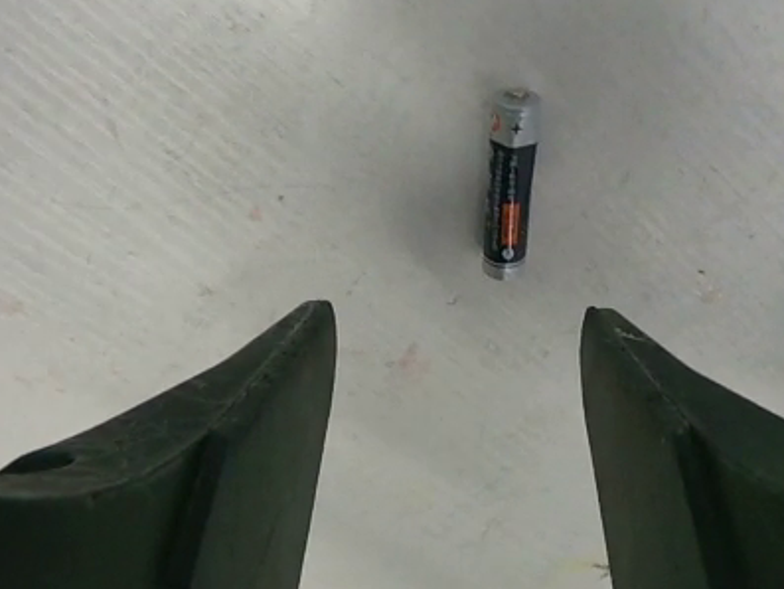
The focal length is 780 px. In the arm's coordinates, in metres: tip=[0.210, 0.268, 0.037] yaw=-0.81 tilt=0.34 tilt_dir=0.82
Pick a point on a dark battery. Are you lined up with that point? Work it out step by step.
Dark battery: at (516, 107)
Where the gripper would land: (459, 229)
Error right in the picture ≈ 0.011 m
Error up in the picture ≈ 0.032 m
Picture right, in the arm's axes = (cos(yaw), sin(yaw)) = (cos(-0.81), sin(-0.81)) = (0.689, -0.724)
Picture up, in the arm's axes = (-sin(yaw), cos(yaw)) = (0.724, 0.689)
Move = error right × picture right + error up × picture up = 0.011 × (0.689, -0.724) + 0.032 × (0.724, 0.689) = (0.031, 0.014) m
Goal = tip + move = (0.210, 0.268) + (0.031, 0.014) = (0.241, 0.282) m
Length of the move = √(0.031² + 0.014²) = 0.034 m
Lined up (within 0.02 m)? 0.034 ≥ 0.02, so no
